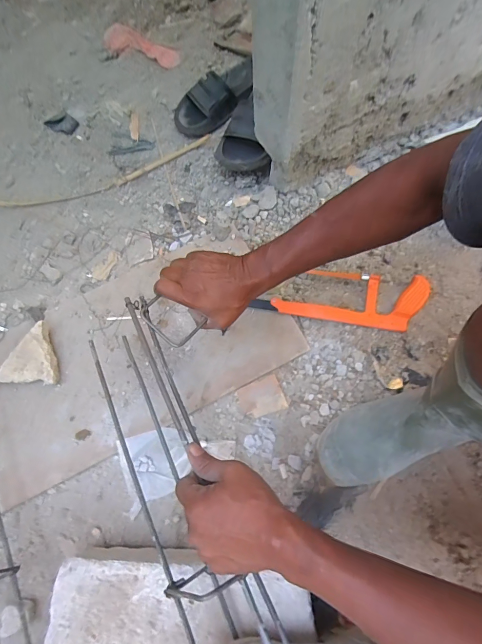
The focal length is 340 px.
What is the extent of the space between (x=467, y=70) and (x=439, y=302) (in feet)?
1.335

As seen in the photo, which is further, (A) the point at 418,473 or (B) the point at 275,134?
(B) the point at 275,134

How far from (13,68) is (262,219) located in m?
0.804

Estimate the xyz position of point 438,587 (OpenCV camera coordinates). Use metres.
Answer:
(0.154, 0.207, 0.265)

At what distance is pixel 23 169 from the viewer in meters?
0.780

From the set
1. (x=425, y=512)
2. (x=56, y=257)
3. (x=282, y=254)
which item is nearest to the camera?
(x=282, y=254)

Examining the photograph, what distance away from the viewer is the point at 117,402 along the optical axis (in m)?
0.600

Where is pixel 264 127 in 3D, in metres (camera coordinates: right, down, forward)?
(0.042, -0.341, 0.597)

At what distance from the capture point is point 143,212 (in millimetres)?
754

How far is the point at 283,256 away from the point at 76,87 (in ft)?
2.717

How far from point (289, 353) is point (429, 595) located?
38.5 centimetres

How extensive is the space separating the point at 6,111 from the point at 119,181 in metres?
0.373

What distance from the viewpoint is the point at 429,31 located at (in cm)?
48.9

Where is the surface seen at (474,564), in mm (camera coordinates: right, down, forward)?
(317, 329, 461)

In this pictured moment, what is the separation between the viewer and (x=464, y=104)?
2.285 feet

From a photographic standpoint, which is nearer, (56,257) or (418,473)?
(418,473)

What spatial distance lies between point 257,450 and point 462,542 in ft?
1.014

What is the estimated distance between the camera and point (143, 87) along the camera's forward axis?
0.868 metres

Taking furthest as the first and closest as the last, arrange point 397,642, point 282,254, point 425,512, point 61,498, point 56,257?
point 56,257, point 61,498, point 425,512, point 282,254, point 397,642

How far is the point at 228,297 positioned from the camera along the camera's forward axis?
1.456ft

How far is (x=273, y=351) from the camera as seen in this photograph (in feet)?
2.003

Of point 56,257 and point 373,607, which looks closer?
point 373,607

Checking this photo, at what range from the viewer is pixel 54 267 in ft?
2.324
